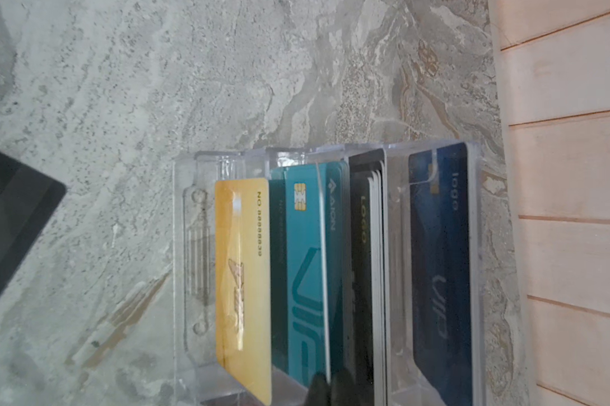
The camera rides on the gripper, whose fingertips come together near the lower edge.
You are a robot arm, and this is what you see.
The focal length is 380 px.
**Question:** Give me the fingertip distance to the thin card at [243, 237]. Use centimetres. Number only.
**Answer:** 8

